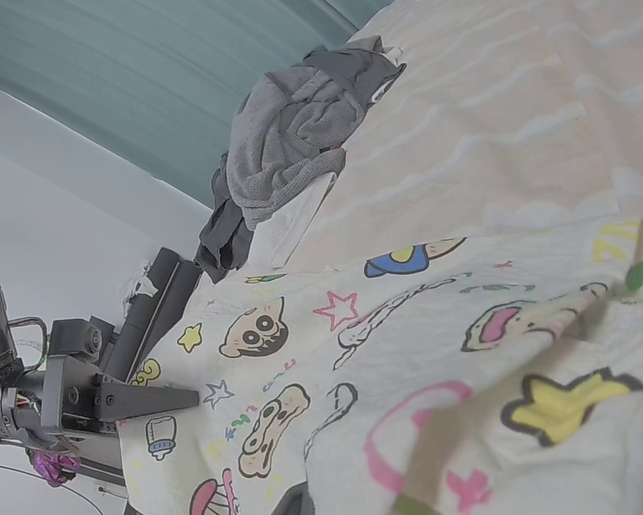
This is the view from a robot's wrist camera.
Q1. the depth at the spot at (118, 133)?
A1. 192.4 centimetres

Q2. Now find how far the spot at (266, 44) is from the spot at (474, 46).
A2. 136.3 centimetres

Q3. how far is it the spot at (475, 146) to the spot at (540, 212)
A3. 8.9 centimetres

